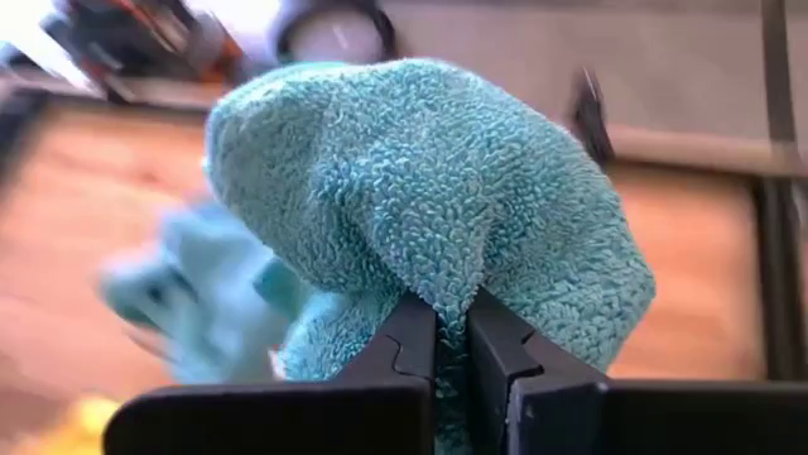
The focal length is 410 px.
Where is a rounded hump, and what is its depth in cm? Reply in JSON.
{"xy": [418, 164], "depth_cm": 9.9}
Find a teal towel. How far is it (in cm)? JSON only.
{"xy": [442, 293], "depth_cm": 8.9}
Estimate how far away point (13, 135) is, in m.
0.512
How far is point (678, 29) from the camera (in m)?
0.422
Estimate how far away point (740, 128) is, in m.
0.365
